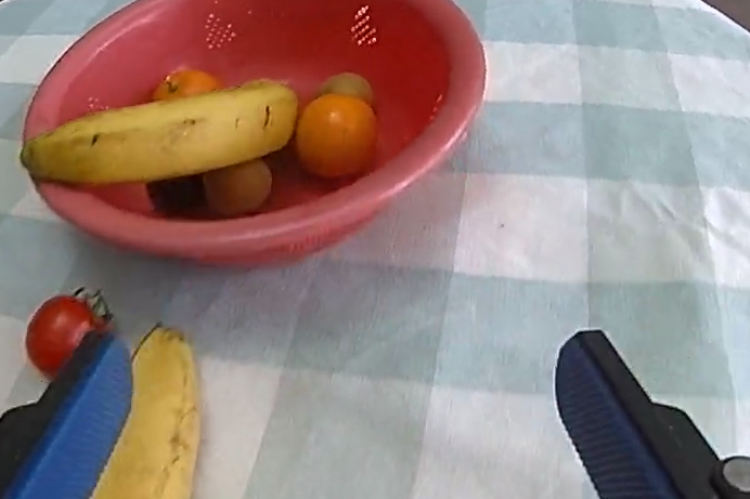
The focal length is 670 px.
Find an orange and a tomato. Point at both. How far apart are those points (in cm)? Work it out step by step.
Orange: pixel (336, 129), depth ≈ 27.8 cm
Tomato: pixel (65, 319), depth ≈ 22.3 cm
Gap across the image ≈ 12.2 cm
Depth gap = 27.8 - 22.3 = 5.5 cm
Distance = √(gap across the image² + depth gap²) = √(12.2² + 5.5²) = 13.4 cm
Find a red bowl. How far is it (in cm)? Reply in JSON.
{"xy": [294, 21], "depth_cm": 34.5}
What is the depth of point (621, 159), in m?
0.285
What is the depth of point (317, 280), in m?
0.256
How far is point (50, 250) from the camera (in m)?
0.285
